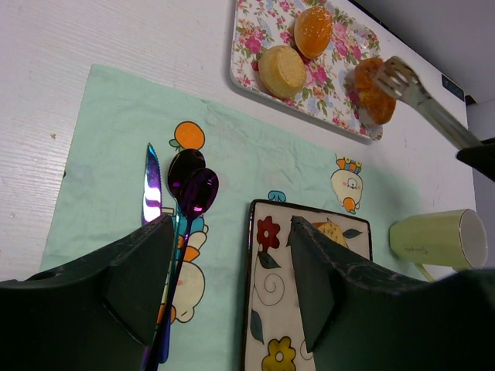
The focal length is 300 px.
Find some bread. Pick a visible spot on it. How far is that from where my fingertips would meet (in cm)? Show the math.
Where the fingertips would meet: pixel (230, 222), depth: about 14.9 cm
Bread: pixel (282, 71), depth: about 37.2 cm
Ahead = object depth - fingertip depth = 37.2 - 14.9 = 22.3 cm
Right of the fingertips: about 5.6 cm
Down from the fingertips: about -16.1 cm
Straight-line distance = sqrt(ahead^2 + right^2 + down^2) = sqrt(22.3^2 + 5.6^2 + (-16.1)^2) = 28.1 cm
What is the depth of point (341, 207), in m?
0.45
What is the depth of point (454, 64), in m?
0.69
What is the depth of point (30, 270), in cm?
24.3
